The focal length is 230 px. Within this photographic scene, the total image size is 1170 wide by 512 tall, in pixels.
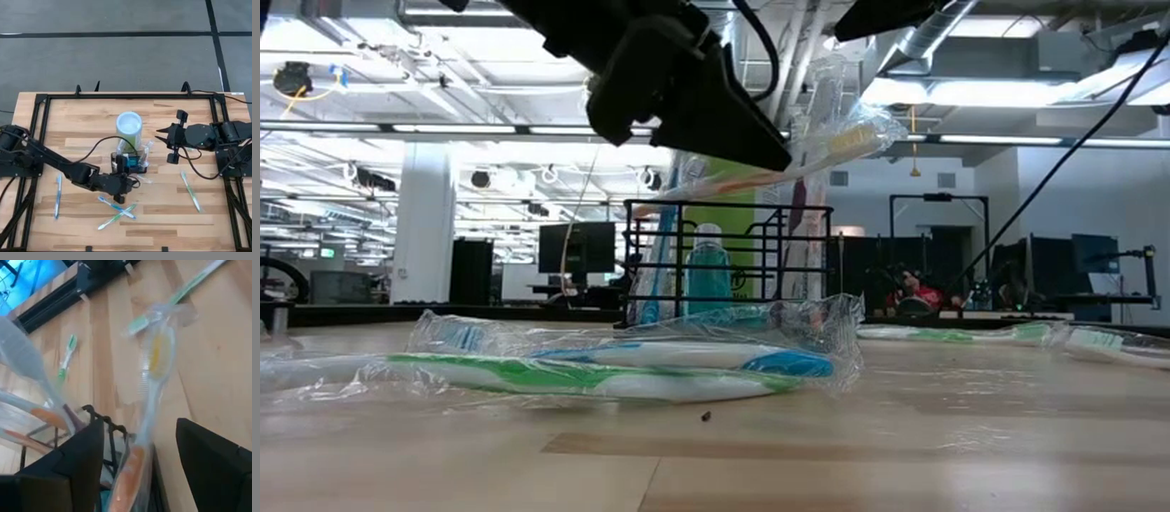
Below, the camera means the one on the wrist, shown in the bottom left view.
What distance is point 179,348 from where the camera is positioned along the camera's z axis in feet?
0.911

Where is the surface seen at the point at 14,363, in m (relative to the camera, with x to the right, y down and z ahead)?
(-0.048, -0.009, 0.096)

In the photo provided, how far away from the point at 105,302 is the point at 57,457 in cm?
39.8

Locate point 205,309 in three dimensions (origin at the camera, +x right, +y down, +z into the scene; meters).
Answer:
(0.099, -0.095, 0.285)

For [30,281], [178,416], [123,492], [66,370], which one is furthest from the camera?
[30,281]

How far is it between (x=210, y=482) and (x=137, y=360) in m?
0.240

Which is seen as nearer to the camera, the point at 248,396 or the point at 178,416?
the point at 248,396

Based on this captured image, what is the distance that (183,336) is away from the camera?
283 millimetres

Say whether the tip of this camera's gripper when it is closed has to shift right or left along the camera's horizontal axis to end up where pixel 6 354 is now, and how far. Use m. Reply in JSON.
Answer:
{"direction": "left", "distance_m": 0.058}

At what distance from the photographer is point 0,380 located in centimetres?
50.5

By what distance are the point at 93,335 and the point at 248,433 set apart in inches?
11.17

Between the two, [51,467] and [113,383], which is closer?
[51,467]

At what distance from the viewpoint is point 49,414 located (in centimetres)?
15.9

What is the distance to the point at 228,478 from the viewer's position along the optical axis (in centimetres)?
6.5

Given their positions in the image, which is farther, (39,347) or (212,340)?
(39,347)

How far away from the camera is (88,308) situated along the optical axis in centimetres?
44.6

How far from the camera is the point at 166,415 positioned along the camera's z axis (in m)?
0.244

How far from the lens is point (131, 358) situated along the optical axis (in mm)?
313

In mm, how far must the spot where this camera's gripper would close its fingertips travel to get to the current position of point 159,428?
136

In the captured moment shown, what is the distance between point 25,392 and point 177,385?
29.6 cm

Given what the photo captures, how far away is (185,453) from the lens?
9.5cm

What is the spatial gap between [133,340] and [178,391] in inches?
4.58

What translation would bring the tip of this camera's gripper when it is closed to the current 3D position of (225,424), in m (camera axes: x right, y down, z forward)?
(0.083, 0.015, 0.098)

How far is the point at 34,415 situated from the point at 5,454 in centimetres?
26.1

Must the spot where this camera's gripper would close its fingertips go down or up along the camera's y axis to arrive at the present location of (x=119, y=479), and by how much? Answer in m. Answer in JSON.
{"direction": "down", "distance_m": 0.028}

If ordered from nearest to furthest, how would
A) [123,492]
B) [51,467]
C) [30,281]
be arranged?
[51,467]
[123,492]
[30,281]

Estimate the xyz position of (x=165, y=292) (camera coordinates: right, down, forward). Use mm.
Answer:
(59, -141, 342)
